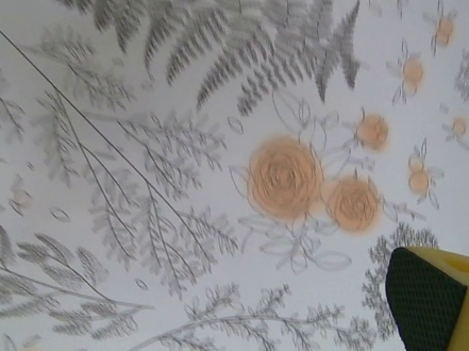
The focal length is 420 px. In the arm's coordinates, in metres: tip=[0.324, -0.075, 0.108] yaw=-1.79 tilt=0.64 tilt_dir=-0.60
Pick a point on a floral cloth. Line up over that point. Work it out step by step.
Floral cloth: at (178, 89)
Going straight down, the gripper lands at: (126, 223)
Error right in the image ≈ 0.025 m
Error up in the image ≈ 0.060 m
Image right, in the arm's axes = (cos(yaw), sin(yaw)) = (cos(-1.79), sin(-1.79)) = (-0.217, -0.976)
Image up, in the arm's axes = (-sin(yaw), cos(yaw)) = (0.976, -0.217)
Move = error right · image right + error up · image up = 0.025 · (-0.217, -0.976) + 0.060 · (0.976, -0.217) = (0.053, -0.037) m
Goal = tip + move = (0.324, -0.075) + (0.053, -0.037) = (0.377, -0.112) m
Distance to move = √(0.053² + (-0.037)²) = 0.065 m
Lined up before the move (within 0.02 m)? 0.065 ≥ 0.02, so no
